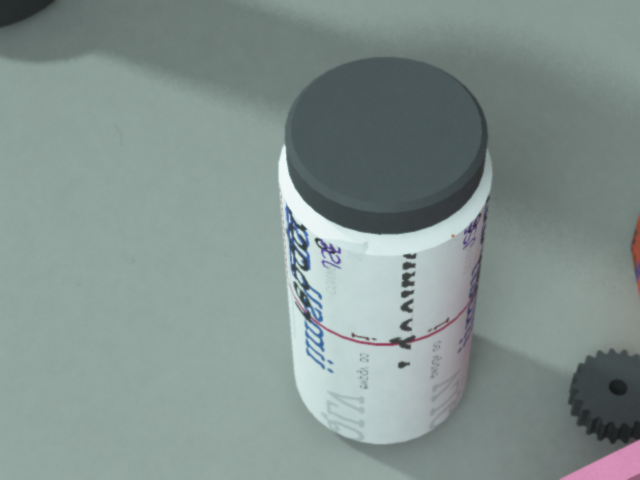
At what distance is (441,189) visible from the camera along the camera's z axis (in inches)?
15.58

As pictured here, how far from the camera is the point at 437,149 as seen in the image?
0.405 meters

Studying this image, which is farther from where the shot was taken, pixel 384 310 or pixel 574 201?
pixel 574 201

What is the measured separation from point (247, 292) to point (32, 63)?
0.167 m

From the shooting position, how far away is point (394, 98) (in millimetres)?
417

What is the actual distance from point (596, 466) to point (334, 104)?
13.3cm

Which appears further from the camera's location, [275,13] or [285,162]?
[275,13]

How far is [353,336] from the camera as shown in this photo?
448 millimetres

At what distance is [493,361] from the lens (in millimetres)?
534

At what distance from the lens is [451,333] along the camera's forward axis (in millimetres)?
460

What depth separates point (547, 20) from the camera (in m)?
0.641

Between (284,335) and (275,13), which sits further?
(275,13)

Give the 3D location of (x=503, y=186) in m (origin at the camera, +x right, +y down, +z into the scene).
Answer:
(0.079, -0.023, 0.584)

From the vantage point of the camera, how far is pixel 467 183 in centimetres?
40.0

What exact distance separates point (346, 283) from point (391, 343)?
36 millimetres

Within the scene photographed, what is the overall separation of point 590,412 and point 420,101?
0.157 m

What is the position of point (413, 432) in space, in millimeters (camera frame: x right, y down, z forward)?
(35, 72, 504)
